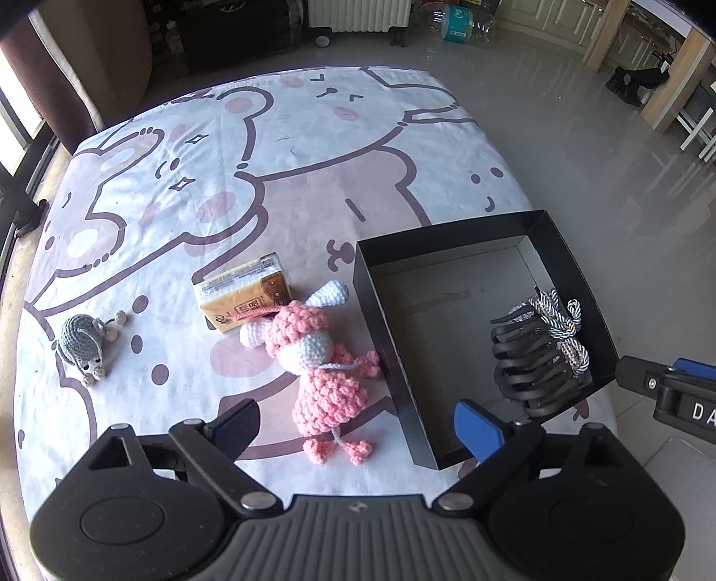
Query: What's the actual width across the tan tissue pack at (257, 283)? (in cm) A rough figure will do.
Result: 4
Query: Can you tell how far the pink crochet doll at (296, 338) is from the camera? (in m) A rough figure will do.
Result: 0.24
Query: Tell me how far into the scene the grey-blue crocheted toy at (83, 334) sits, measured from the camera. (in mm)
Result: 244
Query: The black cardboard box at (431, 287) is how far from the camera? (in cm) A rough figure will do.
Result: 31
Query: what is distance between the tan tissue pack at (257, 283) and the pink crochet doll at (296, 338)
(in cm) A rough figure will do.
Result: 6
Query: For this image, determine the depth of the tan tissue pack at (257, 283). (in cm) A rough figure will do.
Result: 25
